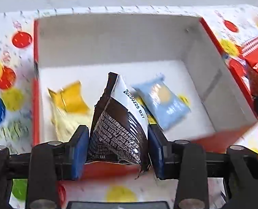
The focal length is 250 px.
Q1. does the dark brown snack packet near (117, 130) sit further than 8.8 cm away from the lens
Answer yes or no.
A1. Yes.

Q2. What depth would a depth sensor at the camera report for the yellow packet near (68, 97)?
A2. 37.0 cm.

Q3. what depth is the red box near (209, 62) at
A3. 40.5 cm.

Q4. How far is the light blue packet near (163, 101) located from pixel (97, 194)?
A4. 17.2 cm.

